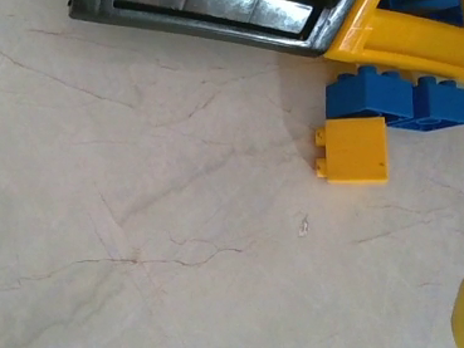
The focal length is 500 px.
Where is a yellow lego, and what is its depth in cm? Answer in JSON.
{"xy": [357, 150], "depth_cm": 24.2}
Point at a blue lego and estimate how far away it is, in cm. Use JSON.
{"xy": [397, 94], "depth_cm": 25.0}
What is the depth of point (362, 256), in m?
0.261
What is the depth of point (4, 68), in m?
0.202
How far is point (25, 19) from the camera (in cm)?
21.0
